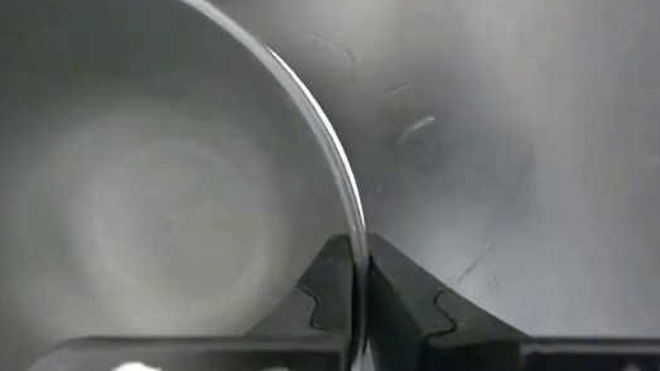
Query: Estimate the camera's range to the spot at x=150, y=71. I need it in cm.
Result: 12.5
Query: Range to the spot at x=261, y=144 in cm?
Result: 13.3
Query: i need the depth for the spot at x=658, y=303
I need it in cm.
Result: 16.6
